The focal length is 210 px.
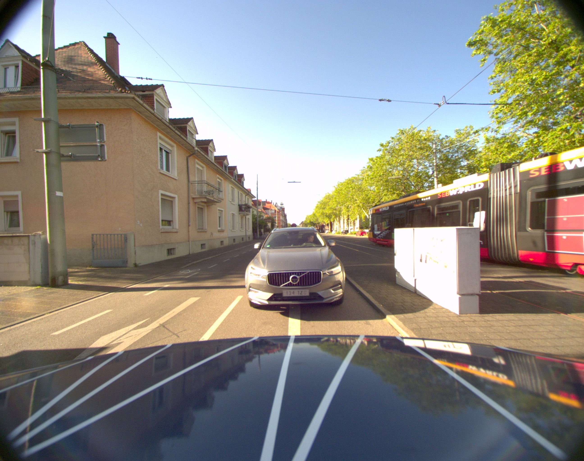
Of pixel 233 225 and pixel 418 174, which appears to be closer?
pixel 233 225

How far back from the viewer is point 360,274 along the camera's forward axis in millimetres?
7013

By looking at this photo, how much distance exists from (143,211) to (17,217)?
233 inches

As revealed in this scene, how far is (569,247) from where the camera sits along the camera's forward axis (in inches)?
199

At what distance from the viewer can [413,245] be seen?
4393mm

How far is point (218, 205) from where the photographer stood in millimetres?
19442

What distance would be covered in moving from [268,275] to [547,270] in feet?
25.0

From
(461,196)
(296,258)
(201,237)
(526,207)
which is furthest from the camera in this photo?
(201,237)

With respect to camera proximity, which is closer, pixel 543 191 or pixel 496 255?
pixel 543 191

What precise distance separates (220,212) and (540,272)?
819 inches

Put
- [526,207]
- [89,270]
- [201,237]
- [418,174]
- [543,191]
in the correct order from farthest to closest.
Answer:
1. [418,174]
2. [201,237]
3. [89,270]
4. [526,207]
5. [543,191]

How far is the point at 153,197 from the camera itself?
10.7 meters

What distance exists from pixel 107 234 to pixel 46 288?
3823 millimetres

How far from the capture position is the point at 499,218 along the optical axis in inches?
265

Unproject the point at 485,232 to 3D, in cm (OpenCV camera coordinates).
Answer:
(672, 0, 716)

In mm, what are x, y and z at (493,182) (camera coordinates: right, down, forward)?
(6756, -1697, 6924)

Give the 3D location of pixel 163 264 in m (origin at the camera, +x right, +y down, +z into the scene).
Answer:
(-6.70, 1.65, 10.55)

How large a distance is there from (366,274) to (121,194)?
10936 millimetres

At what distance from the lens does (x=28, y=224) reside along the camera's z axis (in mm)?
9267

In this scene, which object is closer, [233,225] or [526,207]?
[526,207]

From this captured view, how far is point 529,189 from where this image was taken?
19.5ft

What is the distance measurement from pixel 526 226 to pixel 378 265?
4417 mm

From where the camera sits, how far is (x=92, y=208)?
30.3 ft
